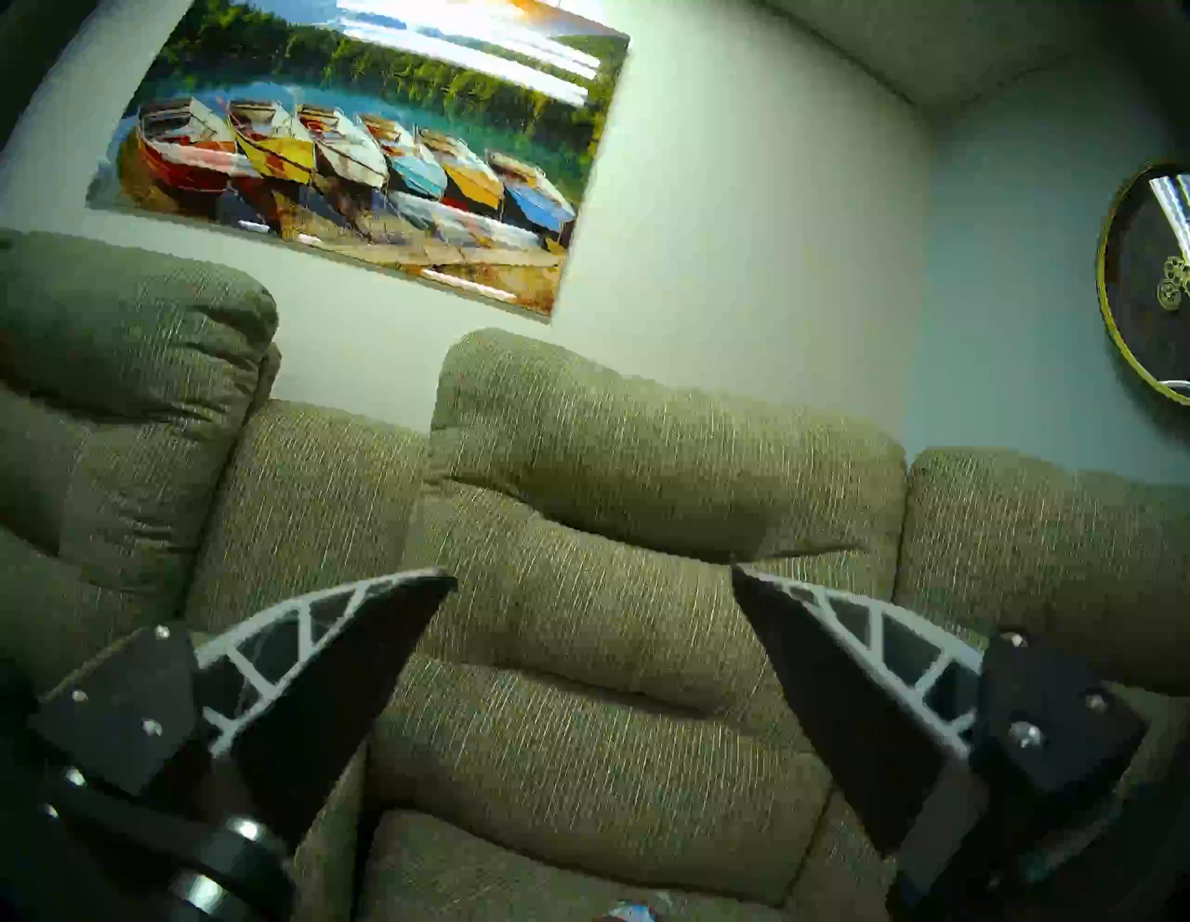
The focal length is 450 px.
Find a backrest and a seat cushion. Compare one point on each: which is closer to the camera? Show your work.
Backrest: pixel (588, 712), depth ~ 54.1 cm
Seat cushion: pixel (431, 869), depth ~ 41.1 cm
Comparison: 41.1 < 54.1
Answer: seat cushion
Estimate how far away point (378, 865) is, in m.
0.41
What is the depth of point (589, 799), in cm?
47.6
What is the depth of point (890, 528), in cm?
57.9
